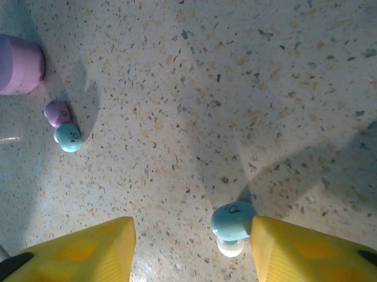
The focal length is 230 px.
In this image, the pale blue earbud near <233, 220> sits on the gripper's right.
